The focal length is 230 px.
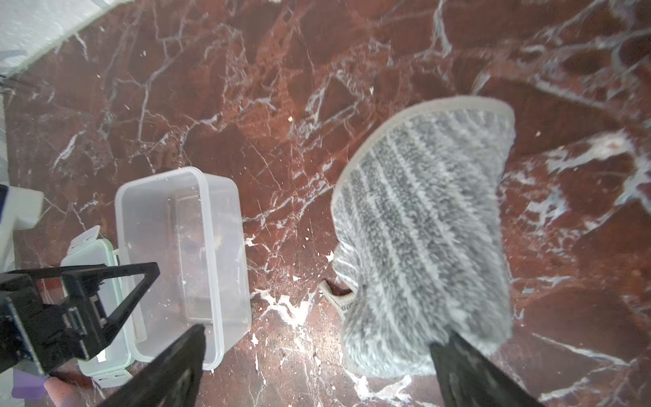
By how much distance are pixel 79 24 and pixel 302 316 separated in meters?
0.598

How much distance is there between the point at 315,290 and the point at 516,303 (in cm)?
18.4

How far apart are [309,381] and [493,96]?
324 mm

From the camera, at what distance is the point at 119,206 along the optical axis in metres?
0.272

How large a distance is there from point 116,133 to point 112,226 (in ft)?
0.465

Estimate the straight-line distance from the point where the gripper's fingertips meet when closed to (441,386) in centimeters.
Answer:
5.0

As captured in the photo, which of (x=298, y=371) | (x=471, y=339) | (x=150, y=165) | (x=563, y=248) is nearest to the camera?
(x=471, y=339)

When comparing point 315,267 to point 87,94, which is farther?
point 87,94

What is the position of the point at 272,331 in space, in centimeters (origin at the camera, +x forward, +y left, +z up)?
(27.5, 5.5, -14.1)

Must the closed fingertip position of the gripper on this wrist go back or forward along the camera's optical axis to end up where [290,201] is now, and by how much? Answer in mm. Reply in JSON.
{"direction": "forward", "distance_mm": 171}

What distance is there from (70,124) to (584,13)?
0.700m

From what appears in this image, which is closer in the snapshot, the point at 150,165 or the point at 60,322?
the point at 60,322

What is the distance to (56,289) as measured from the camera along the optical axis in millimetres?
435

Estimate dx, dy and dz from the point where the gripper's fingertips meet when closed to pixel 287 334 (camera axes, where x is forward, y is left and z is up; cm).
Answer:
(17.3, 3.7, -9.1)

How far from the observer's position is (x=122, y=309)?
21.9 centimetres

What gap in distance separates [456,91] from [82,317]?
37.0 cm

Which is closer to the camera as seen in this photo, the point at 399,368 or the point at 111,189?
the point at 399,368

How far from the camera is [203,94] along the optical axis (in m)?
0.309

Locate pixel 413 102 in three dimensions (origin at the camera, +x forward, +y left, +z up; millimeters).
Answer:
(221, -93, 92)

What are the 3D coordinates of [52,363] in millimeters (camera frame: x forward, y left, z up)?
(181, 211, -117)

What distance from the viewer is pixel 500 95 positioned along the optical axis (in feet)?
0.649

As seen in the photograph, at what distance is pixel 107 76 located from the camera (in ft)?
1.238

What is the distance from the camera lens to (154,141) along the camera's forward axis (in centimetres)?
34.2

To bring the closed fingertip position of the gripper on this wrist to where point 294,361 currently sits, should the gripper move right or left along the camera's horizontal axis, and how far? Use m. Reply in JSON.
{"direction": "left", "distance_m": 0.027}

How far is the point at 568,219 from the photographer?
0.183 meters

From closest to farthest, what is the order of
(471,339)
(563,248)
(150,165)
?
(471,339) < (563,248) < (150,165)

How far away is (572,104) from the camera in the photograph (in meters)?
0.182
